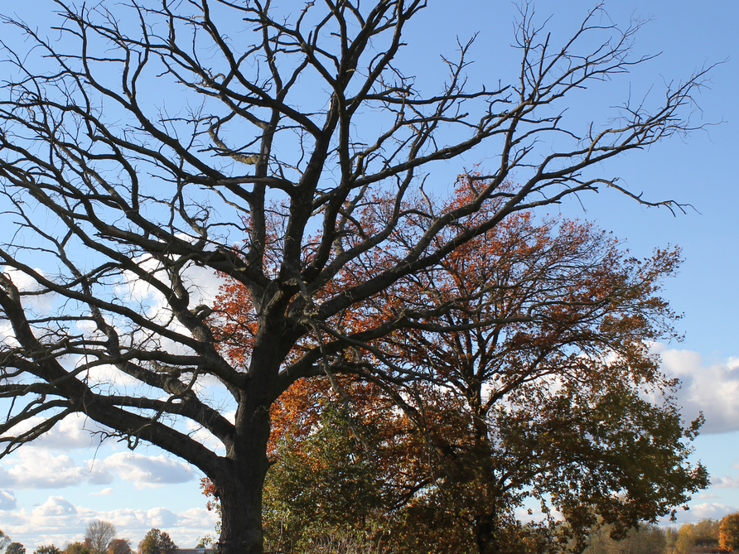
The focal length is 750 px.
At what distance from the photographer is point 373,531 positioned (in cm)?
1725

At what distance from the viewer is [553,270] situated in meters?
18.9

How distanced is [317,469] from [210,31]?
9156 millimetres

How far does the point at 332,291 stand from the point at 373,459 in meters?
4.72

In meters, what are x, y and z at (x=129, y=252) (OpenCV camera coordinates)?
(-4.23, -0.42, 12.78)

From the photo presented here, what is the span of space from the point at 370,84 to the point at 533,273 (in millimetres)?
6584

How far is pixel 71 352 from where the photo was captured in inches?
466

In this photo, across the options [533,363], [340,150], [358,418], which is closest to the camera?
[340,150]

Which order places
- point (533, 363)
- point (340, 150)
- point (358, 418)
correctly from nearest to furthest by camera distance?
point (340, 150), point (358, 418), point (533, 363)

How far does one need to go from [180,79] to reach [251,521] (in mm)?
7666

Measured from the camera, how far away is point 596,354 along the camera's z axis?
18.3m

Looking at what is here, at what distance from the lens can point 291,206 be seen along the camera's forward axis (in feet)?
43.1

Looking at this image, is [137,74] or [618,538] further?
[618,538]

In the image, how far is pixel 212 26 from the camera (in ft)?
39.9

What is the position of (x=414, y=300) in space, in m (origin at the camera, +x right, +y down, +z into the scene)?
(1.08, 0.58, 19.54)

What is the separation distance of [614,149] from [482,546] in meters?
10.6

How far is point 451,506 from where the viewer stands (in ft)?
58.8

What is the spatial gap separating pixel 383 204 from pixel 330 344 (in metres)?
6.38

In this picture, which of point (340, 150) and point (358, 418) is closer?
point (340, 150)

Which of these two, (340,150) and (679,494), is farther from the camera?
(679,494)

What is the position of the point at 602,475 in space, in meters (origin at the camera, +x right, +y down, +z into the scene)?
(5.31, 4.61, 18.65)

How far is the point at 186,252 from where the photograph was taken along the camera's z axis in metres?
12.2

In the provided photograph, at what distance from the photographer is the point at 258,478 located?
505 inches
